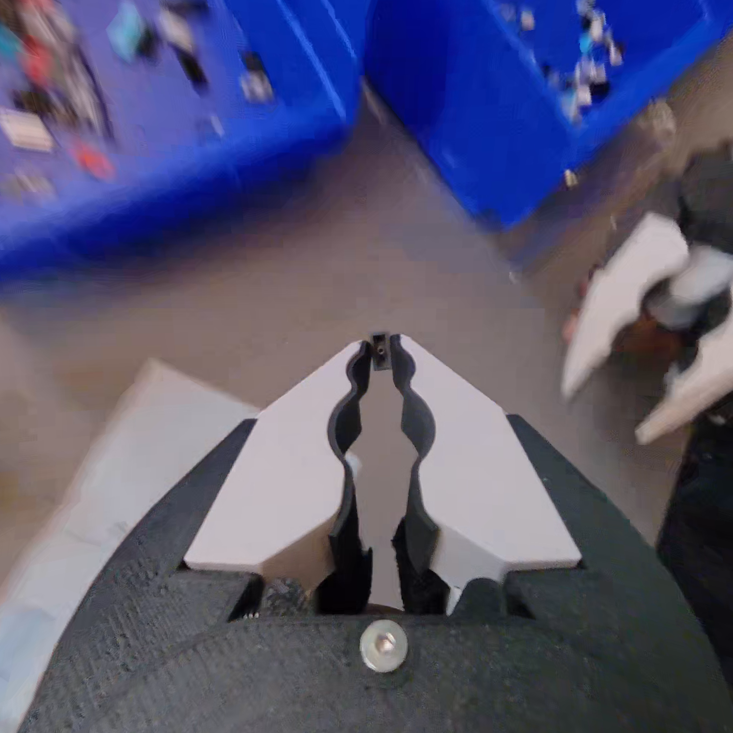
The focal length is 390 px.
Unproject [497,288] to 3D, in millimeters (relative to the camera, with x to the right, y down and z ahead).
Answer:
(91, -53, 265)

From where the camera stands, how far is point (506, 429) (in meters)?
0.089

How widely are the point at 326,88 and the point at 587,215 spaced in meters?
0.208

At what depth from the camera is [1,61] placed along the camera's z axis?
7.92 inches

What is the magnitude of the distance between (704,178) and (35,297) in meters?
0.336

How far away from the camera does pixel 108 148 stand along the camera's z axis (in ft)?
0.690

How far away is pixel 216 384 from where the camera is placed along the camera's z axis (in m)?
0.218

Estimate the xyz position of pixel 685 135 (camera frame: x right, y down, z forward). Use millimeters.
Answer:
(261, -187, 313)

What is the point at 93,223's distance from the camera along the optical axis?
16.7cm

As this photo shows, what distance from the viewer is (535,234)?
0.900 feet

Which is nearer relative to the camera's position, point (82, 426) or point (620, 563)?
point (620, 563)

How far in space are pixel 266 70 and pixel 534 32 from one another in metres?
0.190

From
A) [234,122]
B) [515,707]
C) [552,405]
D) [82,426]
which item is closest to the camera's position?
[515,707]

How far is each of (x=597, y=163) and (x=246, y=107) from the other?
0.248 meters

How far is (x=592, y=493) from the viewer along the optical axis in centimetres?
7.3

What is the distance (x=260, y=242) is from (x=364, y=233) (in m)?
0.062

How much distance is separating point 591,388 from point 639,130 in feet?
0.673

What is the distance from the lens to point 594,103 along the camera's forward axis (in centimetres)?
28.6

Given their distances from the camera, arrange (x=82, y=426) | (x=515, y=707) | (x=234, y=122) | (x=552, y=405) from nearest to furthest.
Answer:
(x=515, y=707), (x=82, y=426), (x=234, y=122), (x=552, y=405)

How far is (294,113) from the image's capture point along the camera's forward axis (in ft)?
0.612

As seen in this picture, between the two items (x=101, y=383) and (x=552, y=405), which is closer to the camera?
(x=101, y=383)

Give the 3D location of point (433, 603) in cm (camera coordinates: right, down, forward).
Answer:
(4.2, 14.7, 23.2)
